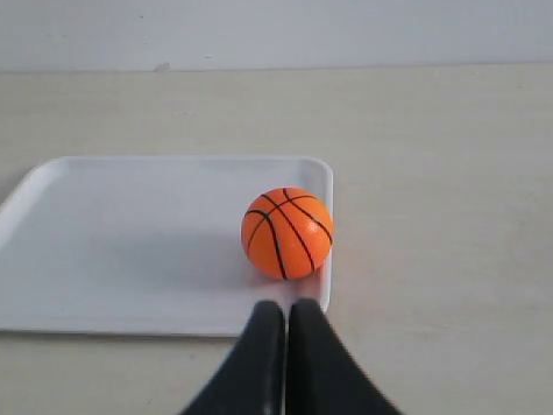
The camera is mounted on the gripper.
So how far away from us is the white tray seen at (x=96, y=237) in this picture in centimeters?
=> approximately 44.2 centimetres
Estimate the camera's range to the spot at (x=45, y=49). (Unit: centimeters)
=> approximately 68.9 centimetres
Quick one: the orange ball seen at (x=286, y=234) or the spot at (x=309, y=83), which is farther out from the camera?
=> the spot at (x=309, y=83)
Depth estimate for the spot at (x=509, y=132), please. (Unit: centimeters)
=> approximately 50.3 centimetres
